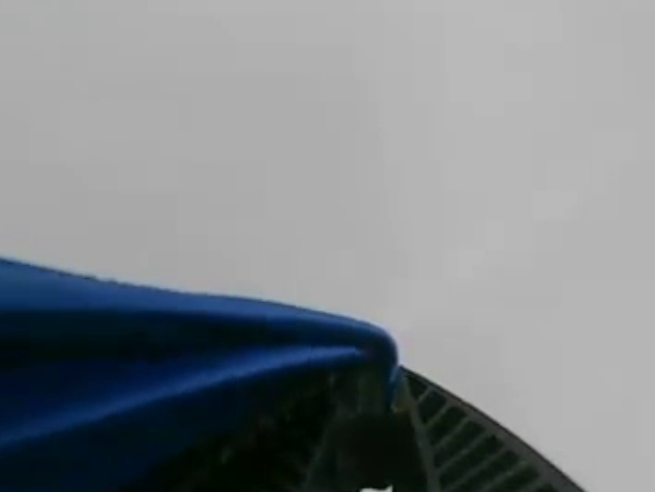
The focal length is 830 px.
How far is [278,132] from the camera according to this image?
0.927ft

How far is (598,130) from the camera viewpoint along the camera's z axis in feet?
1.094

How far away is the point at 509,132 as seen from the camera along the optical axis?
317 mm

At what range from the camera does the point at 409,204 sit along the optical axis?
0.315m

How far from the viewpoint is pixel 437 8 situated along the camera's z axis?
0.931 feet

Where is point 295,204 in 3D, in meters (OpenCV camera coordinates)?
(-0.011, -0.015, 0.296)

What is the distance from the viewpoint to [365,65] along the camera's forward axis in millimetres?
283

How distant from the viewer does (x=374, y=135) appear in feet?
0.972

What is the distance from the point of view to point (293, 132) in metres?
0.284

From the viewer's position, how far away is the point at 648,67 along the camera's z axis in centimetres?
32.9
